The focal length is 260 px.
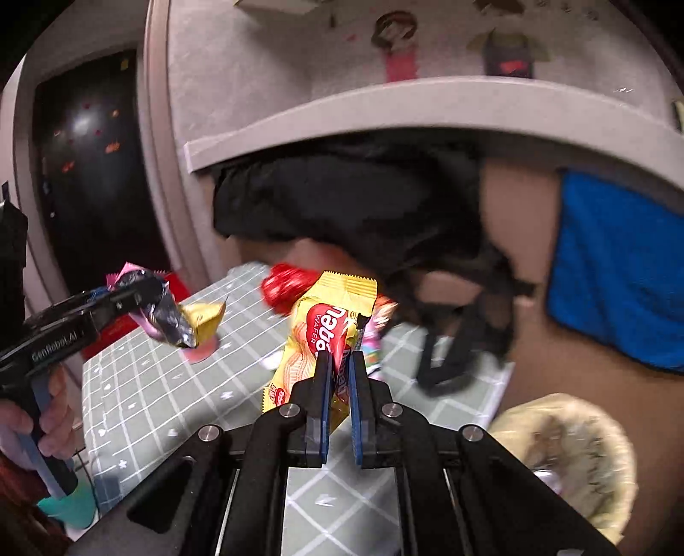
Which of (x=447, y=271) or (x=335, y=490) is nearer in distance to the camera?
(x=335, y=490)

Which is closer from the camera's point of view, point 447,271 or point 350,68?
point 447,271

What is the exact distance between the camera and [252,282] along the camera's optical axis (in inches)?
22.49

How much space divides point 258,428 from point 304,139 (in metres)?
0.39

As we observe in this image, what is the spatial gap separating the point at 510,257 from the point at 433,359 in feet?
0.52

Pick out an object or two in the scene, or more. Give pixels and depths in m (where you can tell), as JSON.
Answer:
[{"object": "yellow scrap", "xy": [205, 317], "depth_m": 0.152}, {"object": "bin", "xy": [569, 449]}]

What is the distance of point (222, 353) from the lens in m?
0.38

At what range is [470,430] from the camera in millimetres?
67

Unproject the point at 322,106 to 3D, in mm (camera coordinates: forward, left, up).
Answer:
(290, 24, 245)

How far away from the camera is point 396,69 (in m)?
0.66

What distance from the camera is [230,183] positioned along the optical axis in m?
0.55

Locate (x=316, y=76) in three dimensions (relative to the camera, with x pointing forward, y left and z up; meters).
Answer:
(0.875, 0.104, 0.936)

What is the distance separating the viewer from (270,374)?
33.8 cm

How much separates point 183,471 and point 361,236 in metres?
0.31

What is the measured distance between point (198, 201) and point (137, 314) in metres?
0.79

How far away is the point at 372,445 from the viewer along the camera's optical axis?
6.8cm

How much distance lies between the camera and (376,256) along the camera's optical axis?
0.34 metres

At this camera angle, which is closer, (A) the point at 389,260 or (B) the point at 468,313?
(B) the point at 468,313
